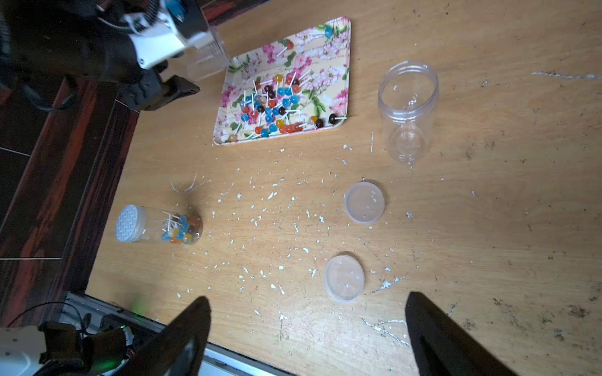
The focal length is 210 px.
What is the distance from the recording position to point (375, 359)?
0.825ft

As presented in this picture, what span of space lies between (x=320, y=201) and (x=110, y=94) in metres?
0.77

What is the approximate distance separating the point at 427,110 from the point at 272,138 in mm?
271

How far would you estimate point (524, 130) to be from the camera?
244mm

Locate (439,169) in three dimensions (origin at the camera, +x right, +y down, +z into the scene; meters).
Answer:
(0.173, -0.020, 0.271)

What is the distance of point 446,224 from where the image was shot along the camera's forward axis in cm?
25.4

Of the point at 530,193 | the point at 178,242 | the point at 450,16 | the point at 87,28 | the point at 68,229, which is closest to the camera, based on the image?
the point at 87,28

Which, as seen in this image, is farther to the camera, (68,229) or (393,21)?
(68,229)

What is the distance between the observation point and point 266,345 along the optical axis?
0.31 meters

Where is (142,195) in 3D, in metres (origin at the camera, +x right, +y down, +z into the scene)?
(-0.419, 0.023, 0.542)

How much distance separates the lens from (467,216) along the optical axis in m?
0.25

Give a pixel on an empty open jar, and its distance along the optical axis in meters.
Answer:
(407, 110), 0.194 meters

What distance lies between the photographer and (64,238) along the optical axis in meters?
0.56

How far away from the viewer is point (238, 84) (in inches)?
19.05

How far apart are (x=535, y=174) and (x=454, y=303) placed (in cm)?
16.0

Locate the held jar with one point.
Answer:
(208, 58)

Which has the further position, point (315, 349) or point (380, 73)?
point (380, 73)

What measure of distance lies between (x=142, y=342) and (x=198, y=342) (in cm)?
47.3

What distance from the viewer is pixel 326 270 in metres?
0.30
